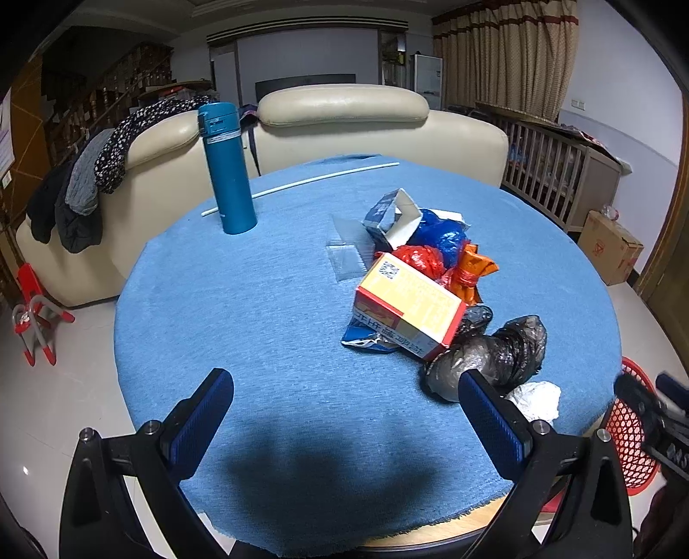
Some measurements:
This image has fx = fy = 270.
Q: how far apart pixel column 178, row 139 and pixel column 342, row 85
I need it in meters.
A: approx. 0.532 meters
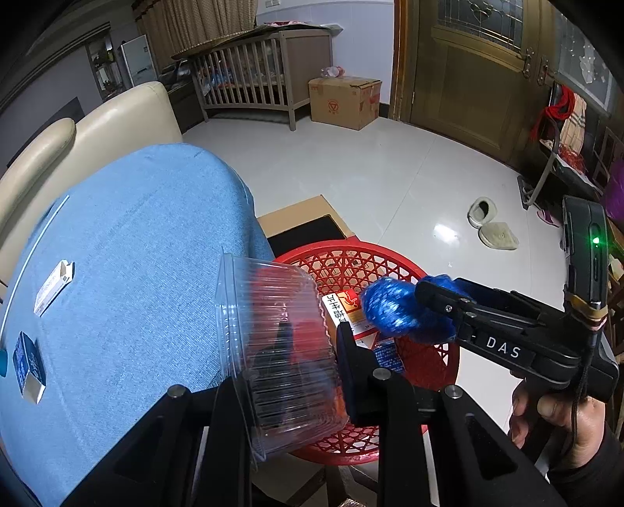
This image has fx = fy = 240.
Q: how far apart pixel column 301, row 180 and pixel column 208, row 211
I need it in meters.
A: approx. 1.100 meters
